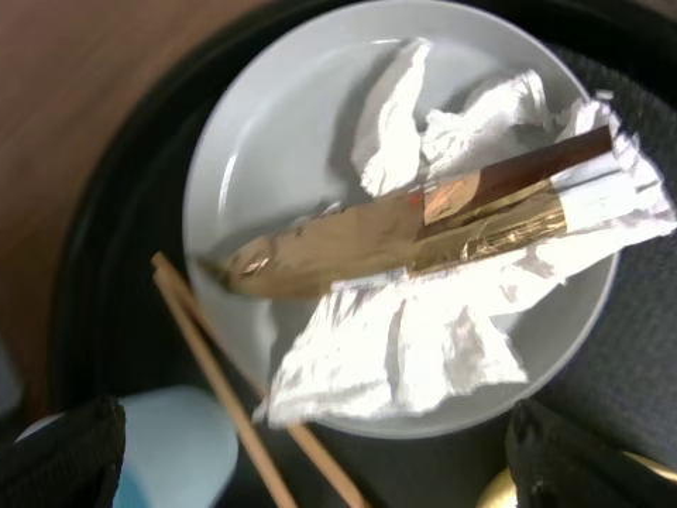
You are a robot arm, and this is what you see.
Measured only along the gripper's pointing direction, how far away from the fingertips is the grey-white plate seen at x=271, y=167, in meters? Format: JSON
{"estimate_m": 0.157}

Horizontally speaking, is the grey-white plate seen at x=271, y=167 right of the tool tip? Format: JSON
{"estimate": false}

